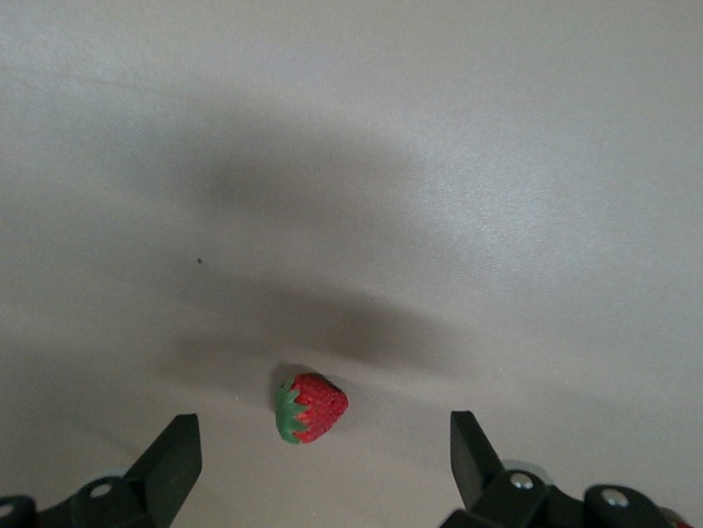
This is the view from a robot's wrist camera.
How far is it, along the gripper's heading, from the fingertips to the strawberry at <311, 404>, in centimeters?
3.1
